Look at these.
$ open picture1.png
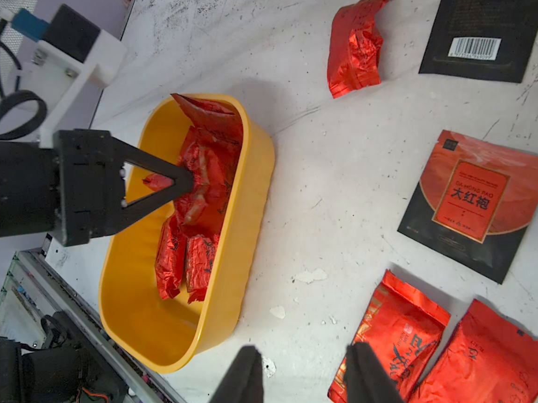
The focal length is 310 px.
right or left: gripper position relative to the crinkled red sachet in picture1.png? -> Left
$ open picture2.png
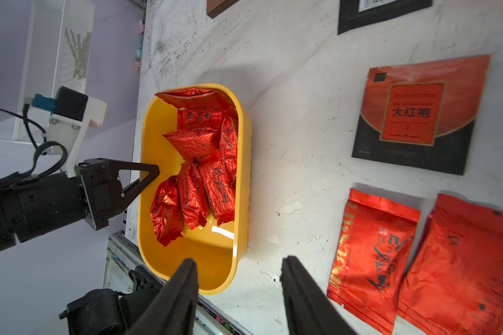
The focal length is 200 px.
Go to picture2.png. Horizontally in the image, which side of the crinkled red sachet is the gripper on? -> Right
